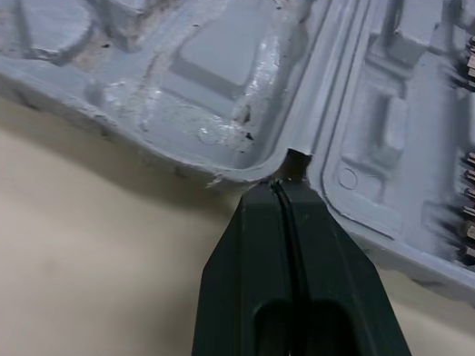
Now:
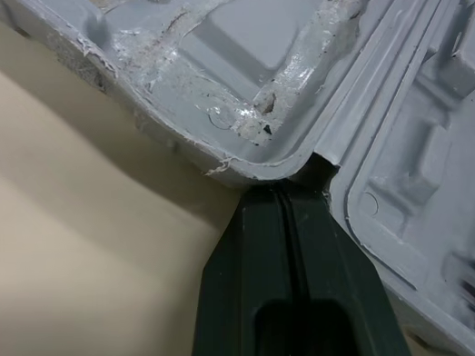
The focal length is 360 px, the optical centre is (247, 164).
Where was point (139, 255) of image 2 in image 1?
out of view
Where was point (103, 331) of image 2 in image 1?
out of view
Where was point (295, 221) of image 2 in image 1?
on the gripper
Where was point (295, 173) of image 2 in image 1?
moved
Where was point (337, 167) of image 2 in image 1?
moved
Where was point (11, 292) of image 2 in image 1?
out of view
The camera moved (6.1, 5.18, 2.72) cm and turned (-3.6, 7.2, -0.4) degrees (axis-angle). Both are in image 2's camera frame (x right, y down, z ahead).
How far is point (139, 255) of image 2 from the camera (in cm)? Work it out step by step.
Same point in image 1: out of view, so can't triangulate
Depth by eye ≈ 8.3 cm
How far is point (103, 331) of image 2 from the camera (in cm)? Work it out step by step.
Same point in image 1: out of view, so can't triangulate
Depth by eye ≈ 7.5 cm
